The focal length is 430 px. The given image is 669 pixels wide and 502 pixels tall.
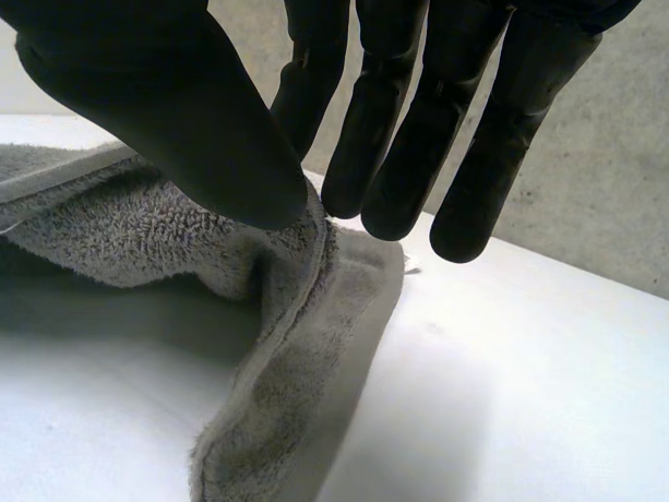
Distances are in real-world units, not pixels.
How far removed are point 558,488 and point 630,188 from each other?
46.5cm

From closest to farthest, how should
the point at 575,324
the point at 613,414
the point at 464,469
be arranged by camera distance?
1. the point at 464,469
2. the point at 613,414
3. the point at 575,324

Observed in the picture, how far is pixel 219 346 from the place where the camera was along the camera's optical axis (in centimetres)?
26.6

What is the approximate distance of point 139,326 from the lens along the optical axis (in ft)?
0.872

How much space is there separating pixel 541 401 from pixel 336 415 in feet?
0.492

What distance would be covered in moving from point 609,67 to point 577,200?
0.167 meters

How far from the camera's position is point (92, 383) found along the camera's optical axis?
0.222 meters

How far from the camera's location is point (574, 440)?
0.264 m

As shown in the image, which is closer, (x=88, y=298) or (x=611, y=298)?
(x=88, y=298)

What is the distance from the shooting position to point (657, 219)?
54.8cm

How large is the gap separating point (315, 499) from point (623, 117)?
1.895ft

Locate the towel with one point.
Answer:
[123, 227]

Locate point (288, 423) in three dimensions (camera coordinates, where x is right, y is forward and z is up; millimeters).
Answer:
(-24, 222, -90)

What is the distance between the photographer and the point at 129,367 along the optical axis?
23.7 cm

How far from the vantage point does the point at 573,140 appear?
56.9cm

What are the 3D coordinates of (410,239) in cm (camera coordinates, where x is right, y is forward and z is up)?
(9.5, 53.8, 1.4)

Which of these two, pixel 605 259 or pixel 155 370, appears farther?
pixel 605 259

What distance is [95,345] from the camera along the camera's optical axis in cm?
24.6
